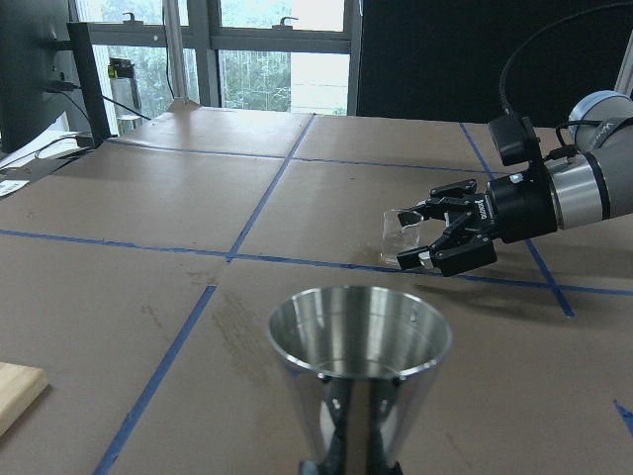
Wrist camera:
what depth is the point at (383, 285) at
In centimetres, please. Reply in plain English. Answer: Looks like 54.1 cm.
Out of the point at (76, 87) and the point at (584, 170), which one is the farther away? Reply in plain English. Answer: The point at (76, 87) is the more distant one.
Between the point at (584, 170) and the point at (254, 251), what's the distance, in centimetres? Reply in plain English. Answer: 38.4 cm
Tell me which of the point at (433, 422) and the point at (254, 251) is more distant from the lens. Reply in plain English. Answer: That's the point at (254, 251).
